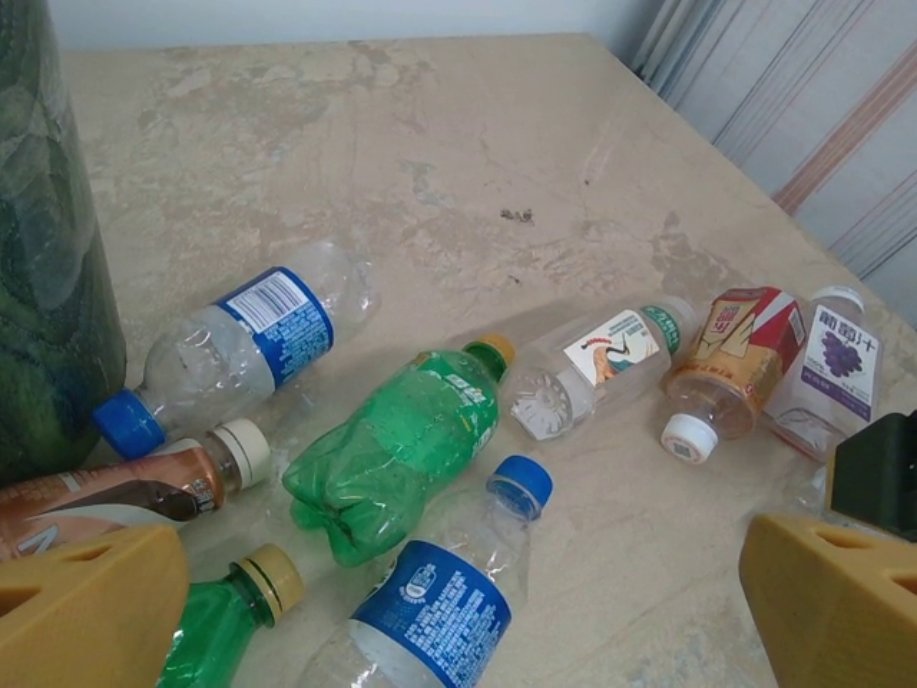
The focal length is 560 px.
Question: With pixel x increasing to the right, is the image centre's x minus the tan cap near (x=278, y=578)'s x-coordinate positive or negative?
Answer: positive

Question: Using the usual image convention with the origin at the top-left corner, which has a greater row index: the crushed green bottle near (x=394, y=452) or the tan cap near (x=278, y=578)?
Answer: the tan cap

